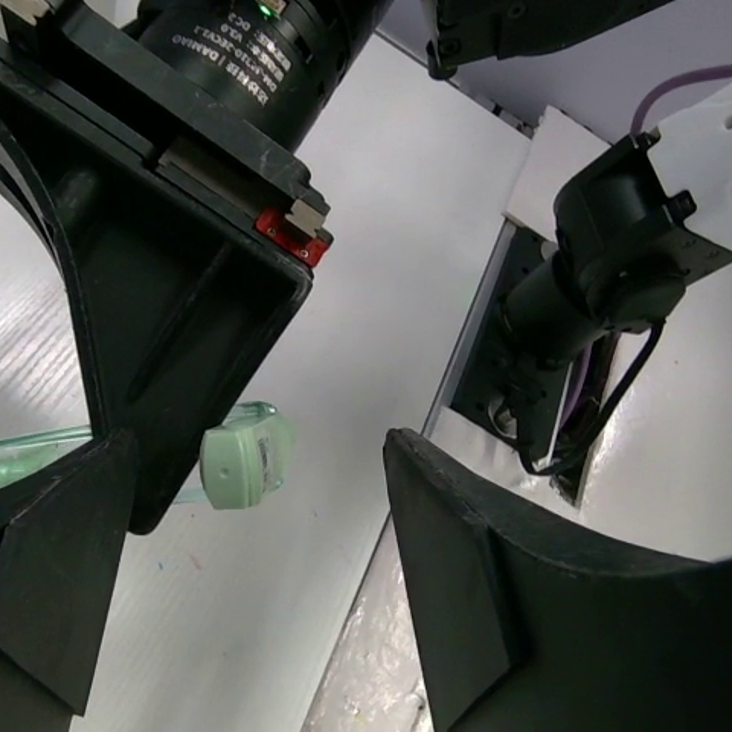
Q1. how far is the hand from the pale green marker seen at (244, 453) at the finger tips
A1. 9 mm

